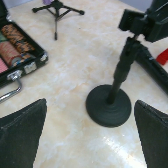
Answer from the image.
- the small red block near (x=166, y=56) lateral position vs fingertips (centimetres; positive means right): 24.0
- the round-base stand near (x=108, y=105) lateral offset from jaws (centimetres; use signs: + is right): 4.5
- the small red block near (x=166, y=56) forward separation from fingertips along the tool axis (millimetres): 284
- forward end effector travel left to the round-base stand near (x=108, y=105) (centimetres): 10.6
